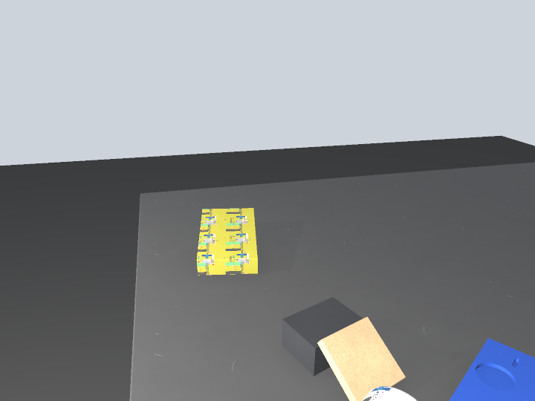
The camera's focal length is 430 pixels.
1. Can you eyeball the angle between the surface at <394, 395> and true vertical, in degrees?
80
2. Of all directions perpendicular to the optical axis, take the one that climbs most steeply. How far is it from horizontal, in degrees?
68
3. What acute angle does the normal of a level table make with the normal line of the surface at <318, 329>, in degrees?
0
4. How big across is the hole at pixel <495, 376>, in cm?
4.5
